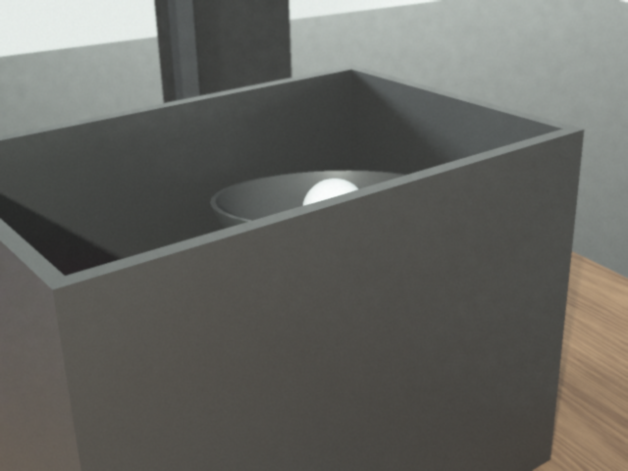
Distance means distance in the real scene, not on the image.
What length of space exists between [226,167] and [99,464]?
265mm

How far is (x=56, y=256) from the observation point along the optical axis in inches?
21.10

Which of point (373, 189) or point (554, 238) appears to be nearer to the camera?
point (373, 189)

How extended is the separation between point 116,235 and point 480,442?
25.1 centimetres

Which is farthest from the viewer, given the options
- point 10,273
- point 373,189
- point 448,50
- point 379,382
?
point 448,50

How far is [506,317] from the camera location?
1.638 feet

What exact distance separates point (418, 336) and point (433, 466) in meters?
0.090

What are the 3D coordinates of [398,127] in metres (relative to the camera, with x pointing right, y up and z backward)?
(0.057, 0.072, -0.600)

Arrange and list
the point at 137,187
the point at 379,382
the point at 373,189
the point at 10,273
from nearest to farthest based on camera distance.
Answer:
the point at 10,273 → the point at 373,189 → the point at 379,382 → the point at 137,187

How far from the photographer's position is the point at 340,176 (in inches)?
23.44

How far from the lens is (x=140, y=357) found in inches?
14.16

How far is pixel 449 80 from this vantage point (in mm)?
3957

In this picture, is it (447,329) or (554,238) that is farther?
(554,238)

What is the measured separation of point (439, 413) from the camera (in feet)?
1.607

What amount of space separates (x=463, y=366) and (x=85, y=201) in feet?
0.788

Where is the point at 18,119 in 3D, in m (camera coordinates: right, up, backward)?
(-1.171, 0.460, -3.564)

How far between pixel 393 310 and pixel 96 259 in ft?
0.678

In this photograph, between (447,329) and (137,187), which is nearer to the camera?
(447,329)

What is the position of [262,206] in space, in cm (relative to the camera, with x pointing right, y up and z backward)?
(-3.3, 1.9, -57.6)

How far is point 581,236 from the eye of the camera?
2.405 meters

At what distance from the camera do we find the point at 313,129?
2.041ft

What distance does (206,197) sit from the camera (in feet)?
1.926

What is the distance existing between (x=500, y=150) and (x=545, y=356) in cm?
14.5
